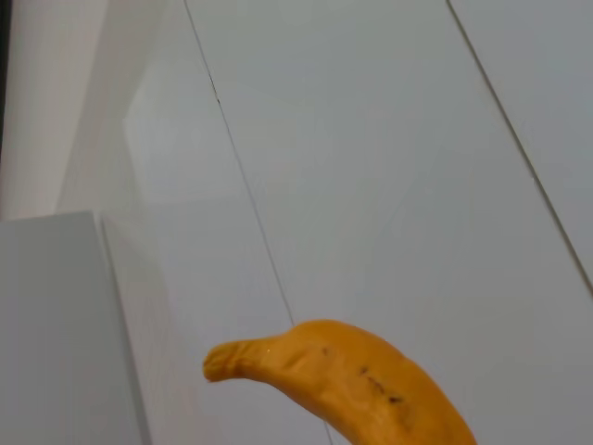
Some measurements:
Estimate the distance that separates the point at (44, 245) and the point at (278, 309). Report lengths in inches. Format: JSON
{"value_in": 30.8}
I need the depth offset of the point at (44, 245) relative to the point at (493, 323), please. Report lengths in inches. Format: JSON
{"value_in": 32.3}
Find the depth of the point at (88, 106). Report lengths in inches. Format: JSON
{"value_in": 47.1}
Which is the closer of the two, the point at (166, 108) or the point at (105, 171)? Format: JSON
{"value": "point at (166, 108)"}
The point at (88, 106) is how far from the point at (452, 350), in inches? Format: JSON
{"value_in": 39.3}
